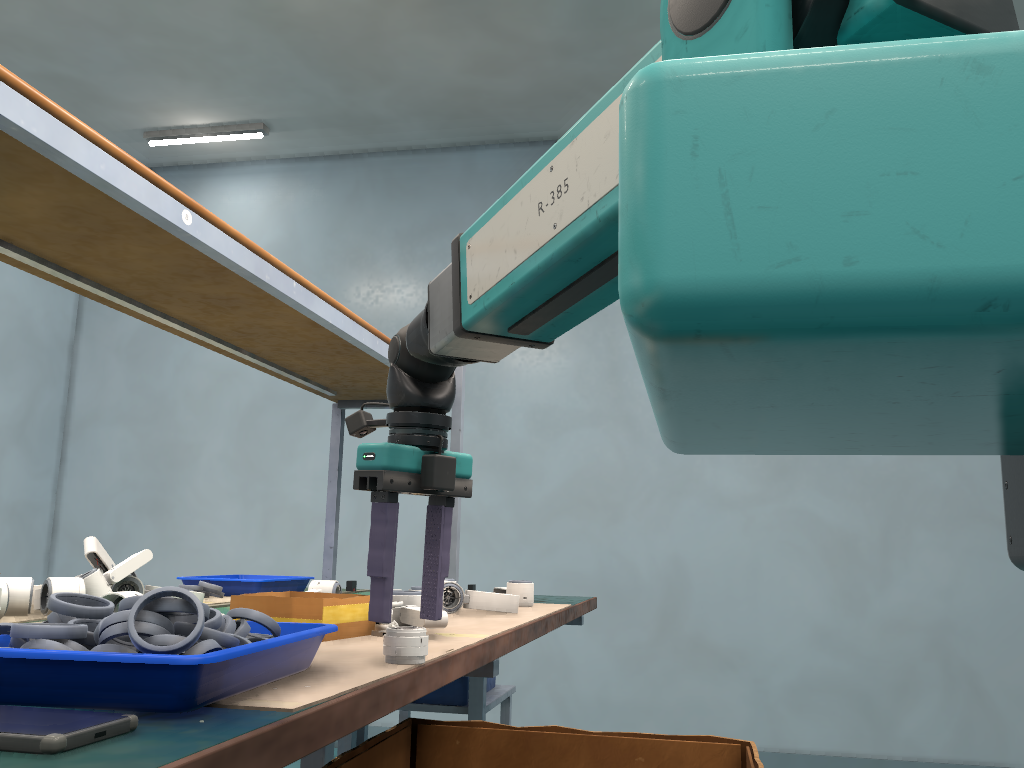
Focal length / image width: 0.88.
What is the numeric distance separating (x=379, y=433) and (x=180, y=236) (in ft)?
10.231

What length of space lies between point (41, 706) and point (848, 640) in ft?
11.663

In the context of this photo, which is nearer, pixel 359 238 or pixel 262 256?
pixel 262 256

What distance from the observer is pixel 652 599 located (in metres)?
3.832

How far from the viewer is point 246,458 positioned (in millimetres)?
4323

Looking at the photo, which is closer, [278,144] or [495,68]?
[495,68]

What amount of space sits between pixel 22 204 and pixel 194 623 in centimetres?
62.2

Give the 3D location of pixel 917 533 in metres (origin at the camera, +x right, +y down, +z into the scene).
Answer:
(1.647, 0.607, 3.673)

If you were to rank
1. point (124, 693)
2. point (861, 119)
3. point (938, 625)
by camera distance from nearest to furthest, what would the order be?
1. point (861, 119)
2. point (124, 693)
3. point (938, 625)

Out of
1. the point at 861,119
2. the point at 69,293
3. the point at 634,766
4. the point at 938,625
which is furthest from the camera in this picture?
the point at 69,293

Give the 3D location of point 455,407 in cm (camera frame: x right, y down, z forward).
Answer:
(-14.4, 6.0, 229.8)

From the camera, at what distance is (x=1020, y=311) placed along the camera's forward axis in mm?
245

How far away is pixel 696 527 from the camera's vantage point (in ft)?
12.632

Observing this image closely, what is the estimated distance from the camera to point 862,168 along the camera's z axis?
25.6cm

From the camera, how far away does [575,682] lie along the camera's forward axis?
150.88 inches

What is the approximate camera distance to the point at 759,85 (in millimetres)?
267

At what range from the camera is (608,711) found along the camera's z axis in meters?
3.784

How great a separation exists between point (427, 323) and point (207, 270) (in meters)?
0.540

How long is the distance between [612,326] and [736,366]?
3.804 meters

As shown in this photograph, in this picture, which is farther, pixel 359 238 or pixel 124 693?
pixel 359 238

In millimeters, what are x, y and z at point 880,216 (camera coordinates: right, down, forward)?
(103, -47, 252)

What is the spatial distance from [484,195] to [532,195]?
3.721 meters

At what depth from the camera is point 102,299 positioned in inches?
56.76
